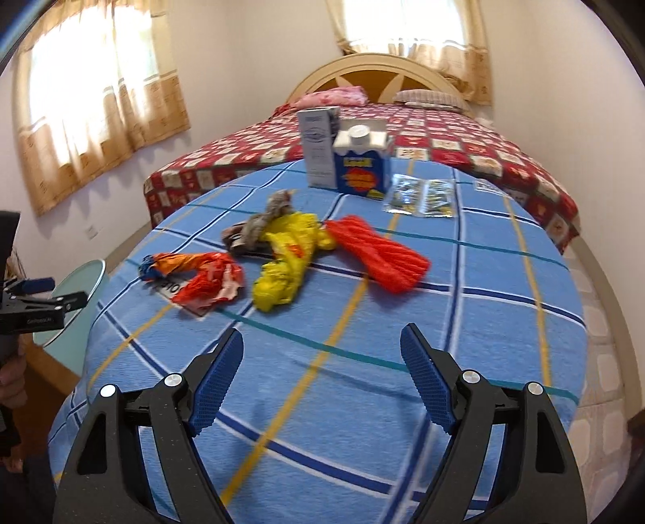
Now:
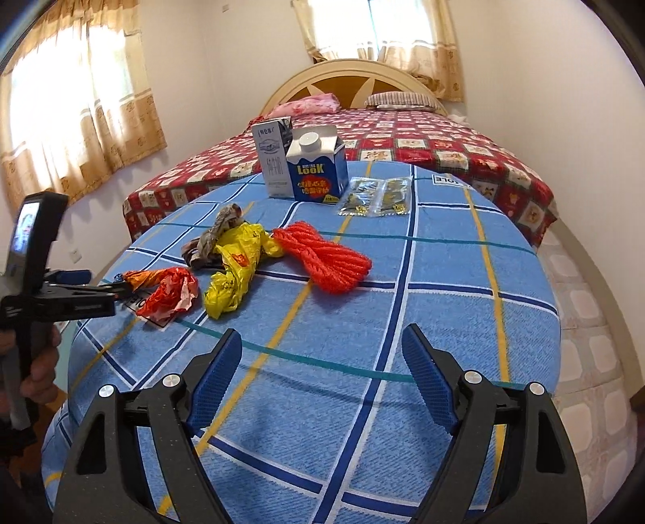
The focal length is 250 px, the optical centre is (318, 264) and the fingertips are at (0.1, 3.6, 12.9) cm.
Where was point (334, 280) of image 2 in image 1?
[397, 279]
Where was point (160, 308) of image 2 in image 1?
[199, 296]
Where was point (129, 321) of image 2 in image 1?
[160, 308]
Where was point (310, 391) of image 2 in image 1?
[376, 391]
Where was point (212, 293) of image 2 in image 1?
[264, 284]
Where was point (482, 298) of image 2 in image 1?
[527, 307]
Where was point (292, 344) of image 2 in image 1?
[352, 342]
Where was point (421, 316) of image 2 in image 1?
[476, 320]
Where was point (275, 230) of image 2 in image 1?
[328, 222]
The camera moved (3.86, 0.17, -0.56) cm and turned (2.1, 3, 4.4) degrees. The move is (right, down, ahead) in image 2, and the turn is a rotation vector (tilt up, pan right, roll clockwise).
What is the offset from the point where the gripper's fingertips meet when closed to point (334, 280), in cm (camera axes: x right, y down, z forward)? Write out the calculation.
Same point in image 1: (397, 279)
Lens distortion: small
Without the rotation = (397, 279) rotated by (-2.1, -3, -4.4) degrees = (384, 282)
Parallax in x = 384 - 334 = 50 px
Pixels from centre = 384 - 318 = 66 px
Depth = (focal length * move right - pixels from centre * move ahead) / parallax = (250 * 3.86 - 66 * (-0.56)) / 50 = (965 - (-36.96)) / 50 = 1001.96 / 50 = 20.0 cm
Right of the camera = (x - centre x) * depth / focal length = (334 - 318) * 20.0 / 250 = 1.3 cm
Down from the camera = (y - centre y) * depth / focal length = (280 - 264) * 20.0 / 250 = 1.3 cm
From the fingertips = (right, down, depth) - fingertips = (1.3, 1.3, 20.0) - (0.1, 3.6, 12.9) = (1.2, -2.3, 7.1) cm
Between the fingers? no
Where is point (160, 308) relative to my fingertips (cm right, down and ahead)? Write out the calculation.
Same point in image 1: (199, 296)
Lens distortion: too large to triangulate
Depth: about 20.4 cm
Right of the camera: about -15.3 cm
Down from the camera: about 4.3 cm
From the fingertips = (right, down, depth) - fingertips = (-15.3, 4.3, 20.4) - (0.1, 3.6, 12.9) = (-15.4, 0.7, 7.5) cm
Between the fingers? no
